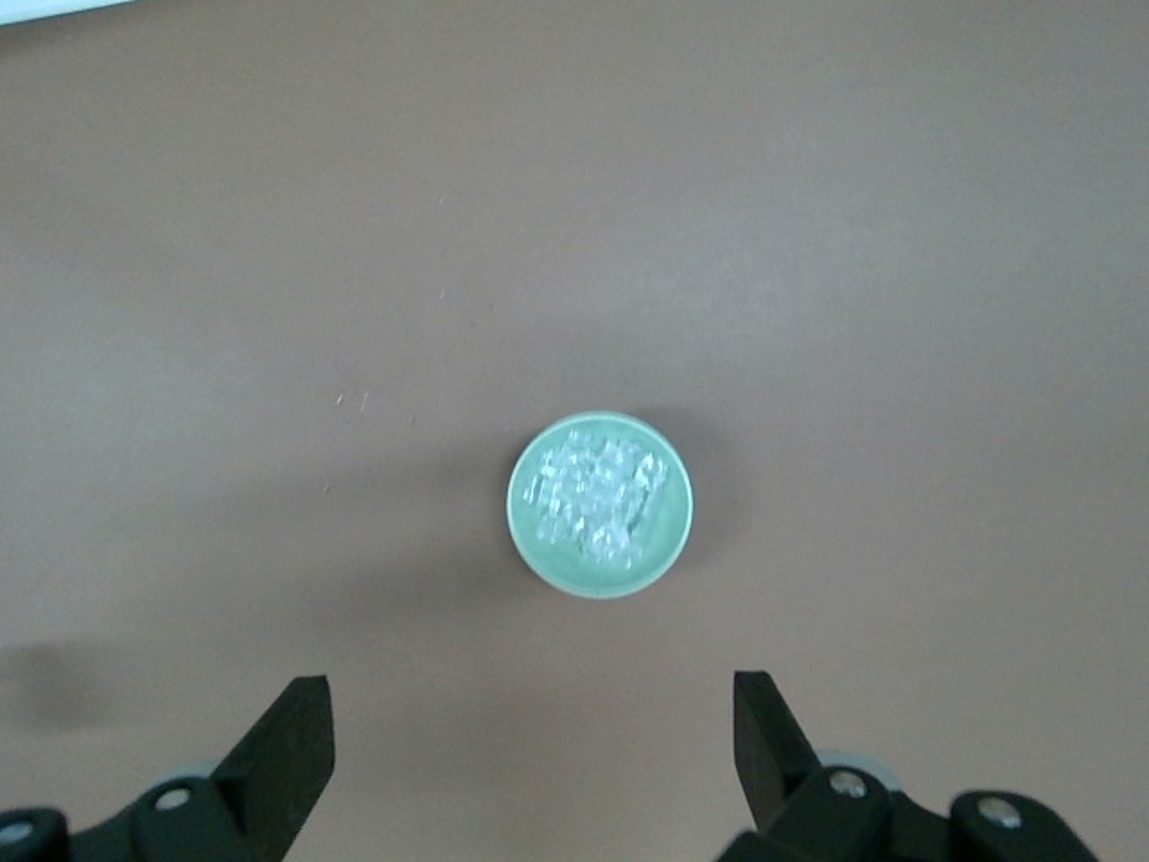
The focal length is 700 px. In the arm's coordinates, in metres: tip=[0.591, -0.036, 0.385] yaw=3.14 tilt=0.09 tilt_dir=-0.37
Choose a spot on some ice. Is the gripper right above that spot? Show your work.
Ice: pixel (596, 485)
Spot straight below the gripper: (599, 470)
Gap right in the image ≈ -0.002 m
Gap up in the image ≈ -0.011 m
Image right, in the arm's axes = (cos(yaw), sin(yaw)) = (cos(3.14), sin(3.14)) = (-1.000, 0.002)
Image up, in the arm's axes = (-sin(yaw), cos(yaw)) = (-0.002, -1.000)
Move = gap right × image right + gap up × image up = -0.002 × (-1.000, 0.002) + (-0.011) × (-0.002, -1.000) = (0.002, 0.011) m
Target = tip + move = (0.591, -0.036) + (0.002, 0.011) = (0.593, -0.025) m
Length of the move = √(0.002² + 0.011²) = 0.011 m
Lined up (within 0.02 m)? 0.011 < 0.02, so yes
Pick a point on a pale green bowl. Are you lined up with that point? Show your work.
Pale green bowl: pixel (587, 579)
Spot straight below the gripper: (599, 470)
Gap right in the image ≈ -0.010 m
Gap up in the image ≈ -0.082 m
Image right, in the arm's axes = (cos(yaw), sin(yaw)) = (cos(3.14), sin(3.14)) = (-1.000, 0.002)
Image up, in the arm's axes = (-sin(yaw), cos(yaw)) = (-0.002, -1.000)
Move = gap right × image right + gap up × image up = -0.010 × (-1.000, 0.002) + (-0.082) × (-0.002, -1.000) = (0.010, 0.082) m
Target = tip + move = (0.591, -0.036) + (0.010, 0.082) = (0.601, 0.046) m
Length of the move = √(0.010² + 0.082²) = 0.083 m
Lined up (within 0.02 m)? 0.083 ≥ 0.02, so no
